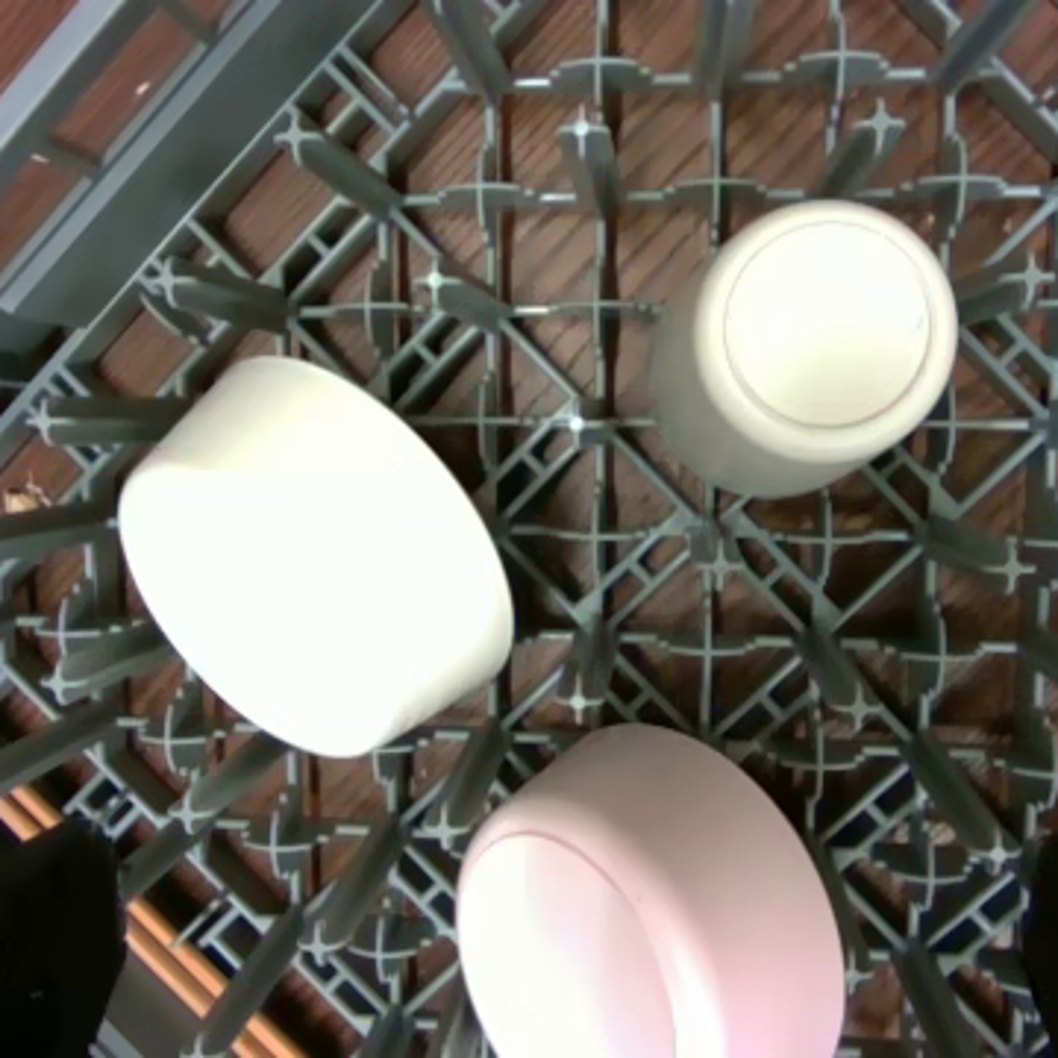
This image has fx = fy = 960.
Input: How much is the width of the white cup seen at (315, 562)?
Output: ~4.0 in
Input: How far is the white cup seen at (315, 562) located from the wooden stick seen at (189, 974)?
Output: ~8.4 in
Input: What's the range from the camera to the white cup seen at (315, 562)?
Output: ~9.2 in
